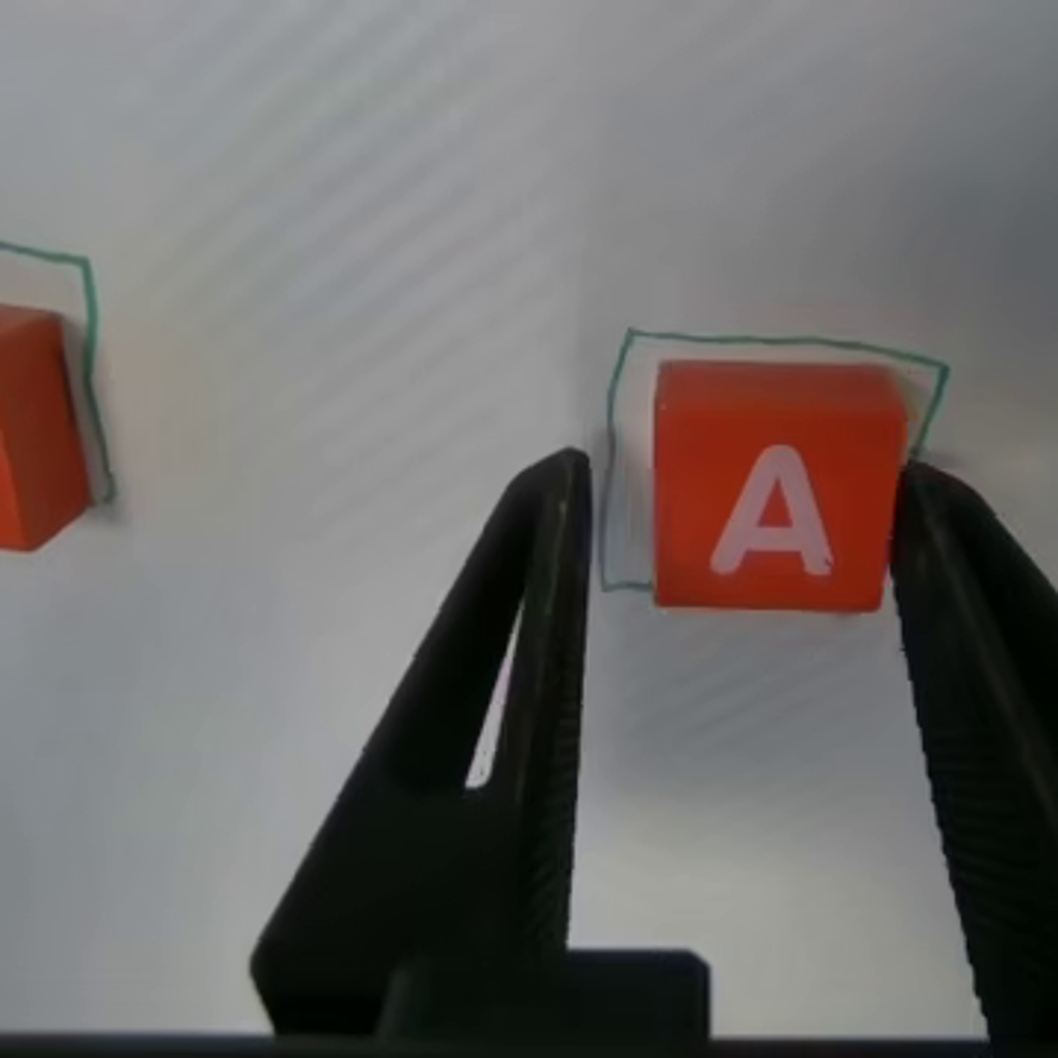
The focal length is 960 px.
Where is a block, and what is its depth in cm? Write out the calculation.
Location: (779, 481)
Opposite edges: (774, 609), (782, 365)
Span in the image = √((782 − 774)² + (609 − 365)²) = 244 px
True span ≈ 3.1 cm
Distance from the camera = focal length × true span / span in the image = 960 × 3.1 / 244 = 12.2 cm
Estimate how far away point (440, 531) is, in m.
0.137
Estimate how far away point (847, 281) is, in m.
0.118
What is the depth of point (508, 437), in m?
0.129
